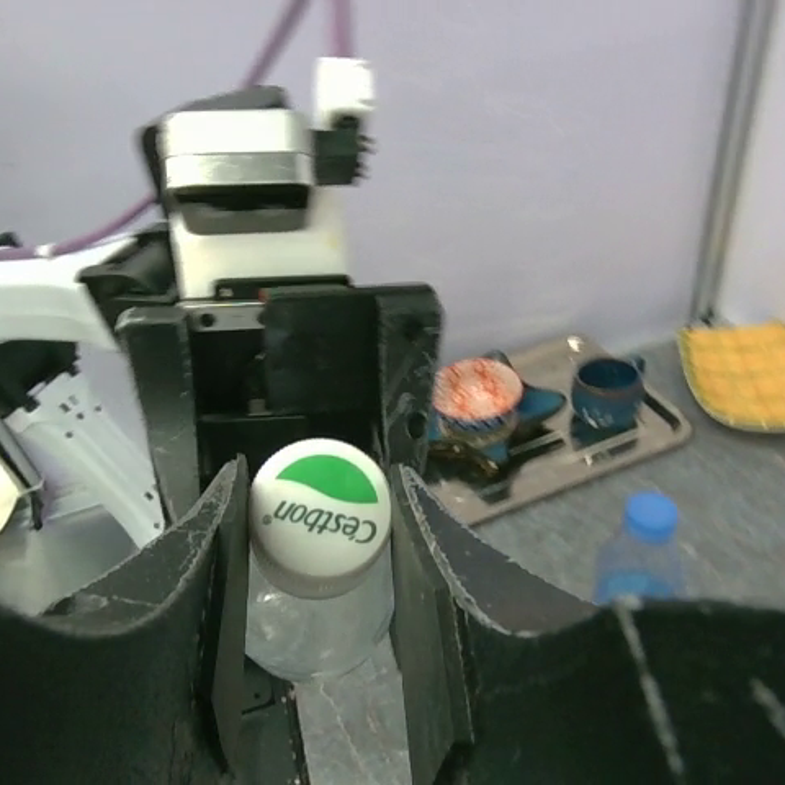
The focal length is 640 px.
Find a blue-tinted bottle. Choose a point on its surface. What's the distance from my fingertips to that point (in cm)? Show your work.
Where the fingertips would meet: pixel (325, 483), depth ≈ 14.9 cm
Blue-tinted bottle: pixel (640, 563), depth ≈ 45.0 cm
Forward = object depth − fingertip depth = 45.0 − 14.9 = 30.1 cm
Right of the fingertips ≈ 21.9 cm
Down from the fingertips ≈ 10.0 cm
Straight-line distance = √(forward² + right² + down²) = √(30.1² + 21.9² + 10.0²) = 38.5 cm
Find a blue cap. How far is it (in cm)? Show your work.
Pixel: (651, 514)
Edge pixels: (644, 541), (656, 494)
Size in the image = √((656 − 644)² + (541 − 494)²) = 49 px
True size ≈ 3.5 cm
Distance from the camera = focal length × true size ÷ size in the image = 640 × 3.5 ÷ 49 = 45.7 cm
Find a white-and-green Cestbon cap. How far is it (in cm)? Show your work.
Pixel: (321, 497)
Edge pixels: (320, 439), (320, 597)
Size in the image = 597 − 439 = 158 px
True size ≈ 3.3 cm
Distance from the camera = focal length × true size ÷ size in the image = 640 × 3.3 ÷ 158 = 13.4 cm
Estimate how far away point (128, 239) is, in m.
0.371
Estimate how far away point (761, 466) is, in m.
0.709
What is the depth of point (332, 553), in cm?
13.1
